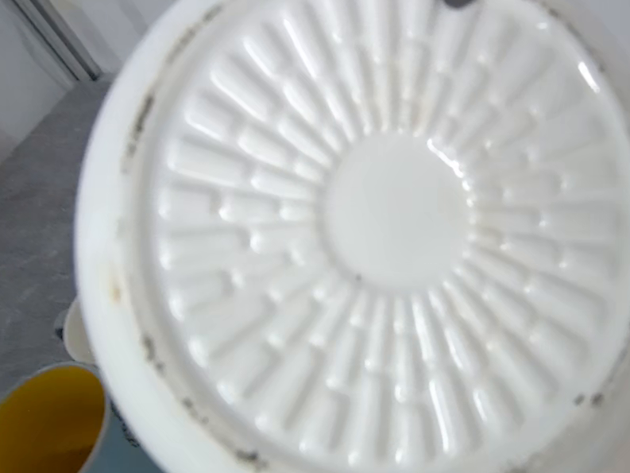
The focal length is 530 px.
Q1. Checking: how far is the white mug at <384, 237> from my camera right now?
A1. About 0.076 m

Q2. Does the point at <170, 441> fall at a range of less than 0.2 m from the camera? Yes or no?
A2. Yes

Q3. Find the distance between the point at <178, 305> and the camera.
A3. About 0.073 m

Q4. What depth would a depth sensor at the camera report for the point at <616, 223>?
A4. About 0.070 m

Q5. Find out if the point at <346, 316> is farther than 0.1 m from the camera
Yes or no?
A5. No

Q6. does the point at <450, 370> exceed 0.04 m in distance from the camera
Yes or no?
A6. Yes

Q7. Let me know the depth of the point at <212, 311>.
A7. About 0.073 m

